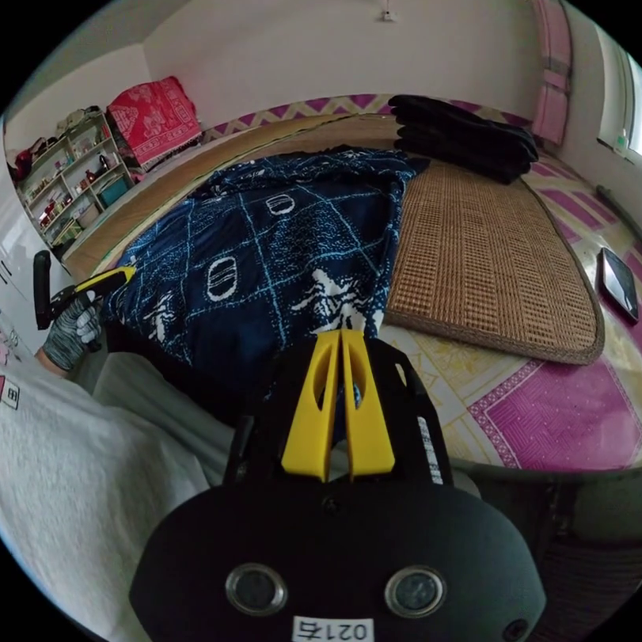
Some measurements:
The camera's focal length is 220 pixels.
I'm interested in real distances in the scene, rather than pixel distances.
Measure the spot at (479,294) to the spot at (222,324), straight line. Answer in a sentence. It comes to 34.8 centimeters.
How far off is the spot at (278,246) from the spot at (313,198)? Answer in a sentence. It's about 14.7 centimeters.
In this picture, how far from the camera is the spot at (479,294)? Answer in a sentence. It's about 25.1 centimeters away.
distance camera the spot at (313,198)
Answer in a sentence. The depth is 42.7 centimeters.
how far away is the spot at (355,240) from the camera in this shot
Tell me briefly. 34.7 centimeters from the camera.
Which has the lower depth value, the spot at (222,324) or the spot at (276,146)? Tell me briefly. Looks like the spot at (222,324).
